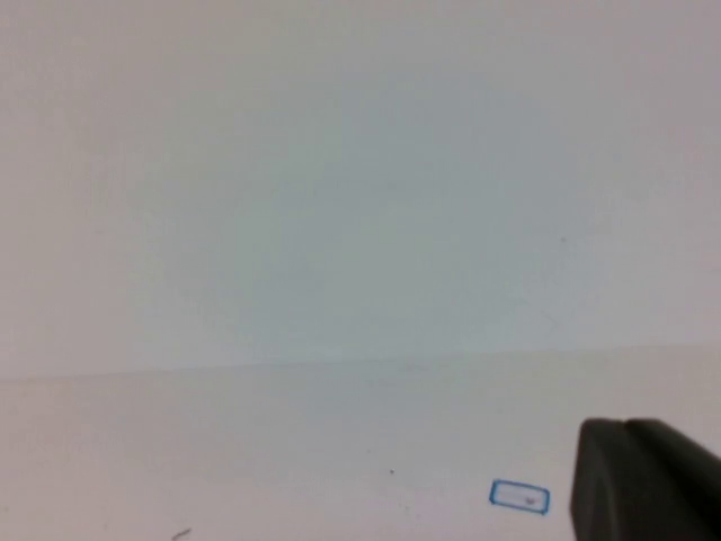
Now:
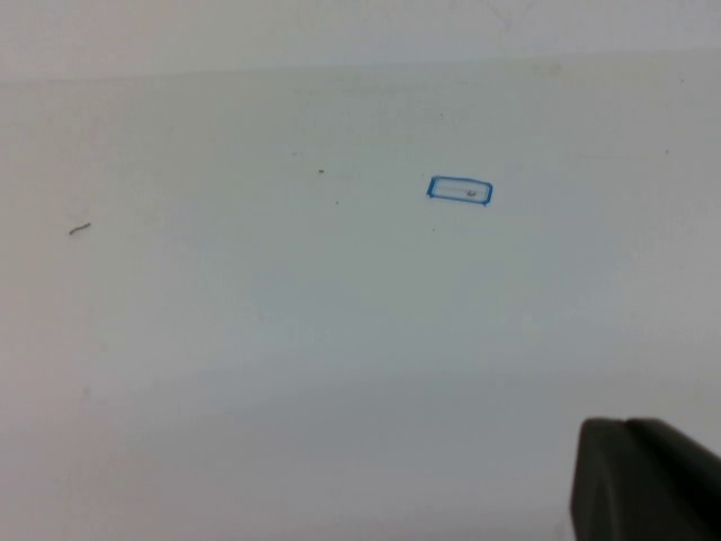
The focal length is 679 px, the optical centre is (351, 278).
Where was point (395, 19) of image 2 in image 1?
[453, 324]
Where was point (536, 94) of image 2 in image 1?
[583, 391]
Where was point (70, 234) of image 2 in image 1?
[173, 539]
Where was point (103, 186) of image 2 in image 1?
[202, 487]
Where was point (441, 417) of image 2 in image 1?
out of view
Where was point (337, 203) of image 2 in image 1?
[407, 508]
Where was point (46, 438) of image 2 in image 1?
out of view
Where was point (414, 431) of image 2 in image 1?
out of view
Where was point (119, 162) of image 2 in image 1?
[216, 461]
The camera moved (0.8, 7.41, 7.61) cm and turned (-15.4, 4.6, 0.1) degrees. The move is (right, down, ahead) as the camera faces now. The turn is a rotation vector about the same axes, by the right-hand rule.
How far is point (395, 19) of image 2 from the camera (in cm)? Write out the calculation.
Same point in image 1: (453, 324)
Lens distortion: small
Corrected for the turn = (453, 324) rotated by (15.4, -4.6, -0.1) degrees = (399, 140)
Shift in y = 140 - 19 = 121 px
Pixels from centre = 140 - 278 = -138 px
Depth = (focal length × move down - pixels from centre × move ahead) / shift = (679 × 7.41 - (-138) × 7.61) / 121 = (5031.39 - (-1050.18)) / 121 = 6081.57 / 121 = 50.3 cm
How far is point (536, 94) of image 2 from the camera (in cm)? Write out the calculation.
Same point in image 1: (583, 391)
Lens distortion: small
Corrected for the turn = (583, 391) rotated by (15.4, -4.6, -0.1) degrees = (522, 206)
Shift in y = 206 - 94 = 112 px
Pixels from centre = 206 - 278 = -72 px
Depth = (focal length × move down - pixels from centre × move ahead) / shift = (679 × 7.41 - (-72) × 7.61) / 112 = (5031.39 - (-547.92)) / 112 = 5579.31 / 112 = 49.8 cm
